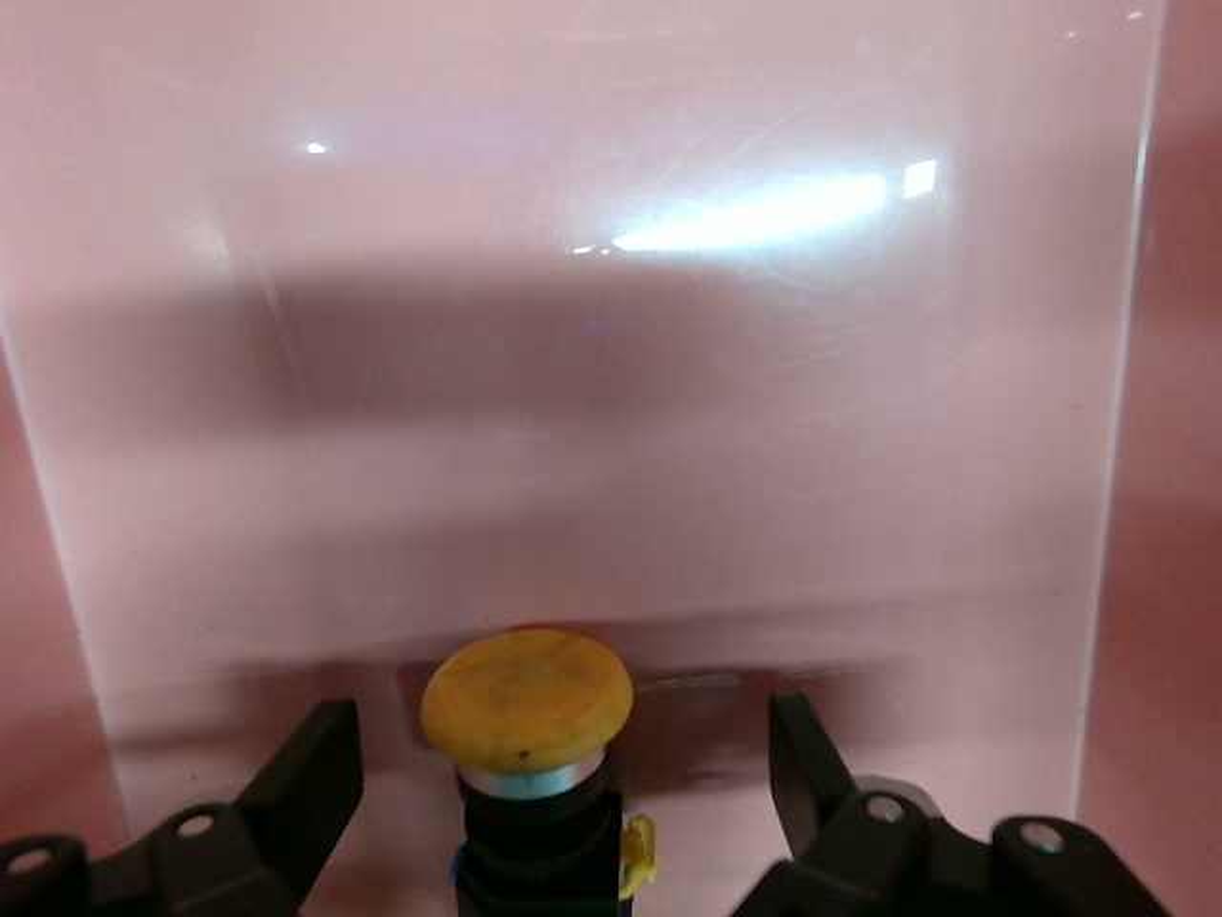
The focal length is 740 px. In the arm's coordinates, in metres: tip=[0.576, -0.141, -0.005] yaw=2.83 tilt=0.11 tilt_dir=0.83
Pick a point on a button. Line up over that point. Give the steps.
Button: at (526, 698)
Spot straight below the gripper: (567, 730)
Gap right in the picture ≈ -0.006 m
Gap up in the picture ≈ 0.019 m
Picture right, in the arm's axes = (cos(yaw), sin(yaw)) = (cos(2.83), sin(2.83)) = (-0.952, 0.307)
Picture up, in the arm's axes = (-sin(yaw), cos(yaw)) = (-0.307, -0.952)
Move = gap right × picture right + gap up × picture up = -0.006 × (-0.952, 0.307) + 0.019 × (-0.307, -0.952) = (0.000, -0.020) m
Target = tip + move = (0.576, -0.141) + (0.000, -0.020) = (0.576, -0.161) m
Length of the move = √(0.000² + (-0.020)²) = 0.02000 m
Lined up to begin with (within 0.02 m)? 0.02000 ≥ 0.02, so no
